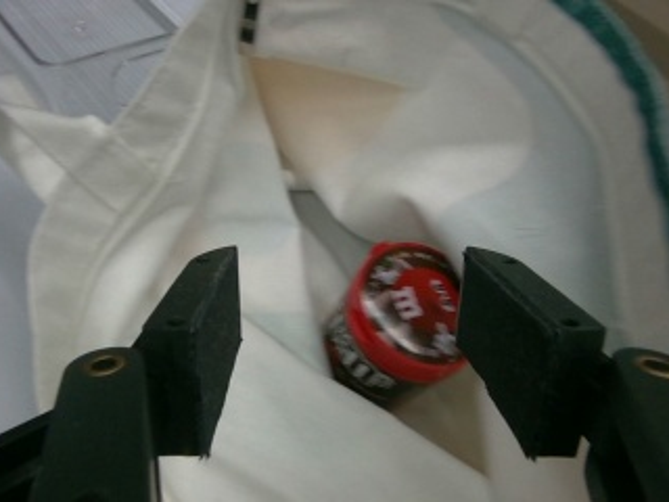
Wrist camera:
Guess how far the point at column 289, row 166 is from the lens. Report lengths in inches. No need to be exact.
approximately 11 inches

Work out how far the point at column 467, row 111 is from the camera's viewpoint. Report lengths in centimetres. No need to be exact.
approximately 23 centimetres

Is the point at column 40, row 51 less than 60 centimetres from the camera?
yes

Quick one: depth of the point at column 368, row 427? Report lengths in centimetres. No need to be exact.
approximately 20 centimetres

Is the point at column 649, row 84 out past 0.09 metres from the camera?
yes

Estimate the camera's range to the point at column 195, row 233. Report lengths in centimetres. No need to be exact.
approximately 24 centimetres

